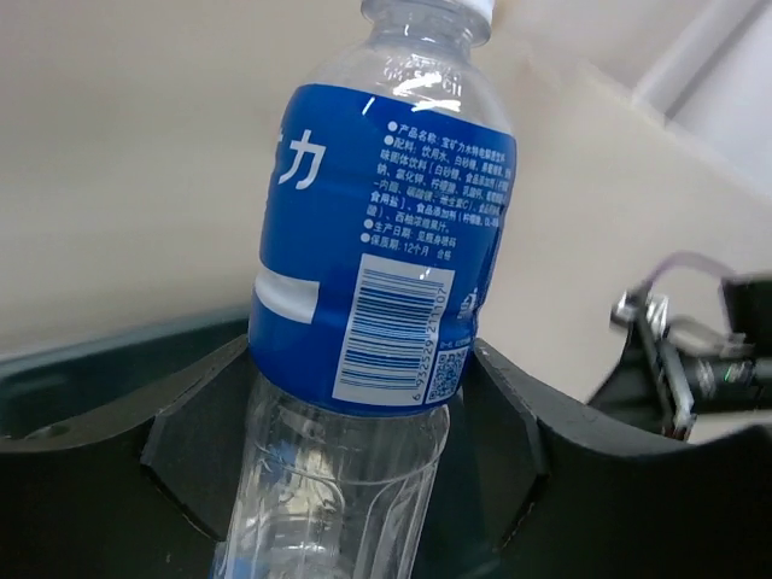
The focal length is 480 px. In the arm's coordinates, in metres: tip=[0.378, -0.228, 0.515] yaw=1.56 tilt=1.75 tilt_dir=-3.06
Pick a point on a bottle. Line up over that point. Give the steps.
Bottle: at (375, 278)
Going straight down, the gripper lands at: (359, 347)
Gap right in the picture ≈ -0.015 m, after correcting for the viewing angle (in raw pixels, the point is right of the landing spot)
Gap up in the picture ≈ -0.020 m, after correcting for the viewing angle (in raw pixels, the point is above the landing spot)
Picture right, in the arm's axes = (cos(yaw), sin(yaw)) = (cos(1.56), sin(1.56)) = (0.011, 1.000)
Picture up, in the arm's axes = (-sin(yaw), cos(yaw)) = (-1.000, 0.011)
Move = gap right · picture right + gap up · picture up = -0.015 · (0.011, 1.000) + (-0.020) · (-1.000, 0.011) = (0.020, -0.015) m
Goal = tip + move = (0.378, -0.228) + (0.020, -0.015) = (0.398, -0.243) m
Distance to move = √(0.020² + (-0.015)²) = 0.025 m
Lined up already (within 0.02 m)? 0.025 ≥ 0.02, so no
